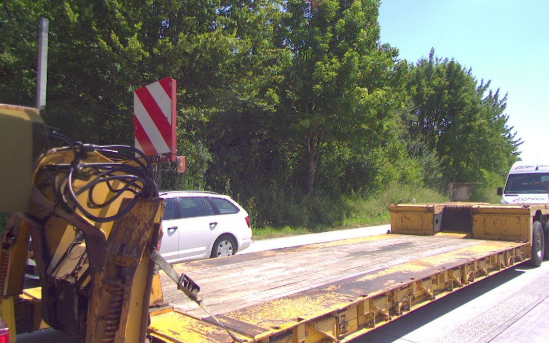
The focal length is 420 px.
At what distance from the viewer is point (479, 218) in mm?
9132

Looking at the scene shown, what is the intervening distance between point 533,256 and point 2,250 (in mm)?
8709

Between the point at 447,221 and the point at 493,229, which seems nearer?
the point at 493,229

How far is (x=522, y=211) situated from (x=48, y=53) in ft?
29.1

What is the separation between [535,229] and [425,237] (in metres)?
1.95

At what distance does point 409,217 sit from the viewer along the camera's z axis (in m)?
10.0

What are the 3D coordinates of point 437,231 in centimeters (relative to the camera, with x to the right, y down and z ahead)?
(351, 127, 971)

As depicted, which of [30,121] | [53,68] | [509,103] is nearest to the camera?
[30,121]

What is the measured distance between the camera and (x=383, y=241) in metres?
8.00

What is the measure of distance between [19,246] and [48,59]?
213 cm

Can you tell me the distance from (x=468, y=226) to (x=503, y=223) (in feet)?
2.88

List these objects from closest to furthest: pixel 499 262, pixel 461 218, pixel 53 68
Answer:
pixel 53 68, pixel 499 262, pixel 461 218

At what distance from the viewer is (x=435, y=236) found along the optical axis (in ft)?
29.9

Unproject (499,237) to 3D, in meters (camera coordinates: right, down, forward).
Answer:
(4.32, 1.25, 8.80)

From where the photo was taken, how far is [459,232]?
9.47 m

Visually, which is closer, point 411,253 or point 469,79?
point 411,253

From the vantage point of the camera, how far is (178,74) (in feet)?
7.59

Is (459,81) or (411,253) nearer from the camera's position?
(411,253)

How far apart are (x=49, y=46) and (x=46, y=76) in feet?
0.57

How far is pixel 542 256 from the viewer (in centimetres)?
883

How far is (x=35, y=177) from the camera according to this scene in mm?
1812

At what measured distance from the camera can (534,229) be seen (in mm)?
8590

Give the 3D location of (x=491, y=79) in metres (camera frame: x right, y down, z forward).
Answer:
(20.38, -8.40, 43.43)
